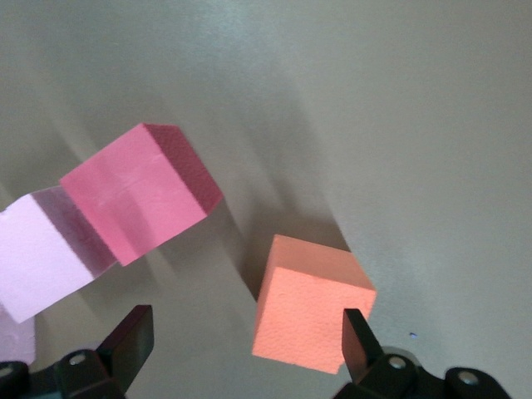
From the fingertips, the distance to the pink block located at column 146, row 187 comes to 0.091m.
